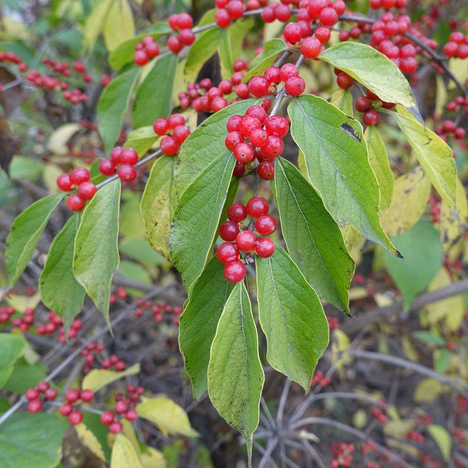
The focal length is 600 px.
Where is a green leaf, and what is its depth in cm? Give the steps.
Position in the image: (237, 367)
Opposite edges: (234, 287), (250, 459)
Apparent size = √((250 - 234)² + (459 - 287)²) = 173 px
Physical size ≈ 5.7 cm
Depth = focal length × physical size / apparent size = 600 × 5.7 / 173 = 19.8 cm
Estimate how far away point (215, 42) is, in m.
0.294
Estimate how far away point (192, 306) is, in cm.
21.0
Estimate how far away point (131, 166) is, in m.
0.244
